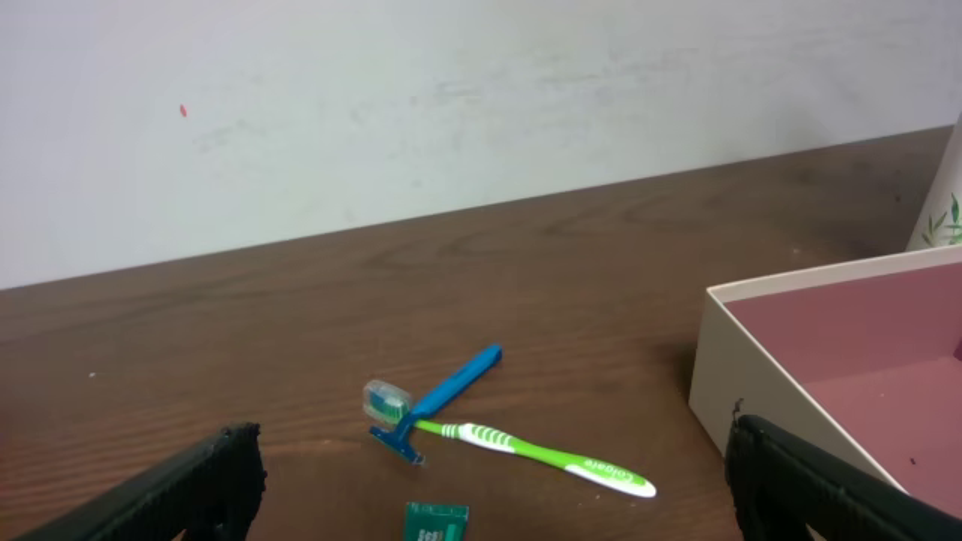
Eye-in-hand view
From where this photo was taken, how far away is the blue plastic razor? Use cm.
36.2 cm.
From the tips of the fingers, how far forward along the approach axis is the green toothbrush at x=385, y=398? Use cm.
17.9 cm.
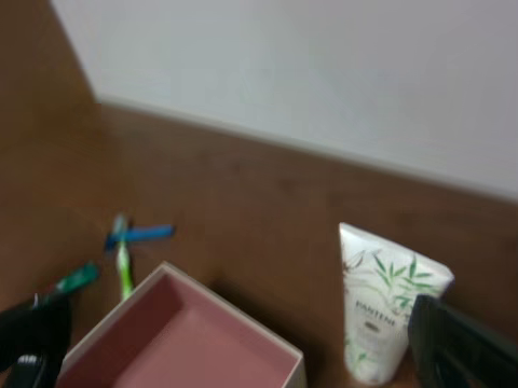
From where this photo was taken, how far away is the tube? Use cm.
24.6 cm.
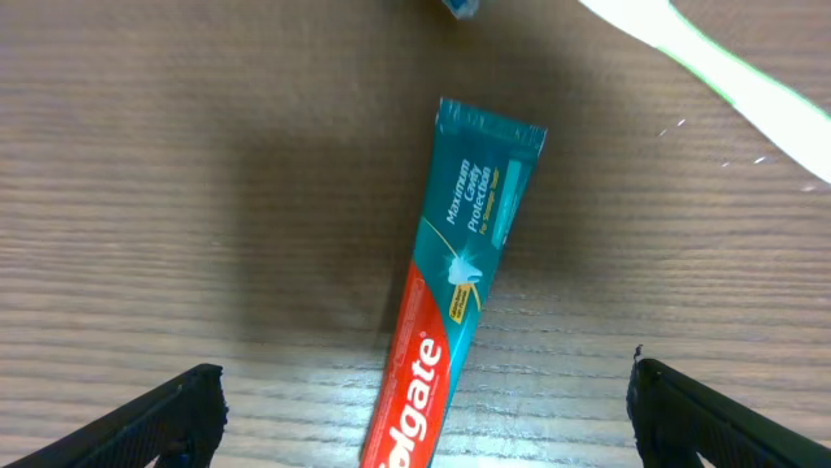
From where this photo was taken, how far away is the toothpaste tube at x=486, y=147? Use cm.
13.2 cm.
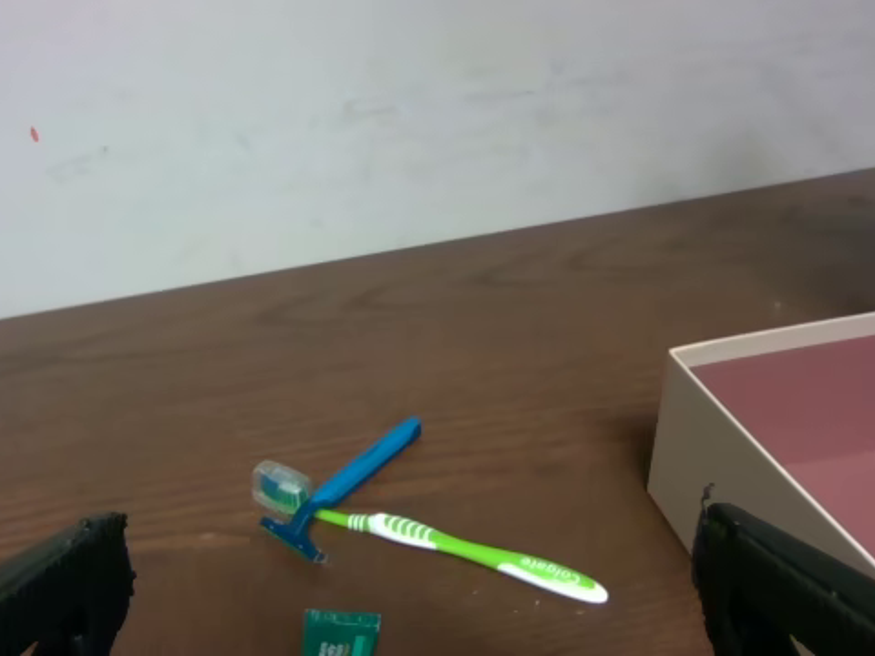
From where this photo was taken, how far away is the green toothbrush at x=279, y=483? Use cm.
31.9 cm.
